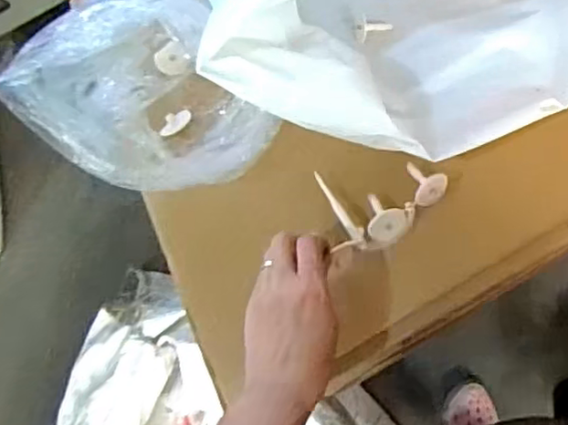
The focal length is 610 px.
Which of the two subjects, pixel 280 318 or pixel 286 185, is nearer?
pixel 280 318

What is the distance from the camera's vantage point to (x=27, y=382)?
4.932ft

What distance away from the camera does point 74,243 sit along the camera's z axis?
1506 millimetres

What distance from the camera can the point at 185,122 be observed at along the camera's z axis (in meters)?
0.635

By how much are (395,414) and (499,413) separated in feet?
0.638

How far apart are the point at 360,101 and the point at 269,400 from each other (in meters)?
0.224

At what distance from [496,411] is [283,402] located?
837 millimetres

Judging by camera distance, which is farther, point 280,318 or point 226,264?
point 226,264

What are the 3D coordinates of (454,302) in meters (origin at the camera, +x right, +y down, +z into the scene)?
(0.155, 0.081, 0.555)

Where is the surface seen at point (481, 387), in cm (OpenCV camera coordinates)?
(37.4, 32.5, 116.6)

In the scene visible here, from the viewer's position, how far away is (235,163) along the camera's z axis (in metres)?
0.582

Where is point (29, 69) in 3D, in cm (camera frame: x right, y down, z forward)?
(-19.5, -11.9, 54.2)

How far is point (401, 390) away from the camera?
4.016ft

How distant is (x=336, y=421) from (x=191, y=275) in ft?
1.617

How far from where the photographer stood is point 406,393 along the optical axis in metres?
1.224

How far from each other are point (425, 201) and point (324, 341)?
14.6cm

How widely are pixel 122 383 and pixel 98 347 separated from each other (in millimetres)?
93

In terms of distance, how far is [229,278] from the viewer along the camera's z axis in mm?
585

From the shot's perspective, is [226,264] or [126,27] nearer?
[126,27]

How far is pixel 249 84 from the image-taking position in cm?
47.6

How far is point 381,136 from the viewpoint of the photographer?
1.637ft
